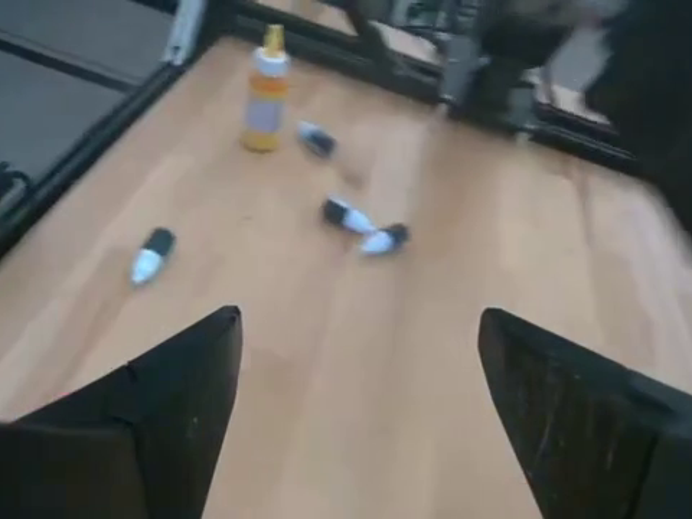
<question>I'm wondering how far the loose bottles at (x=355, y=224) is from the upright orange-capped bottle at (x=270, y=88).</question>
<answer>14.4 cm</answer>
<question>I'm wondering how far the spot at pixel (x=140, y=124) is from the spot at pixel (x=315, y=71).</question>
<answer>24.3 cm</answer>
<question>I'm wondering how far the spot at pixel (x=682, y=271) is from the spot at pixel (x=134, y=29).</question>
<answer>69.5 cm</answer>
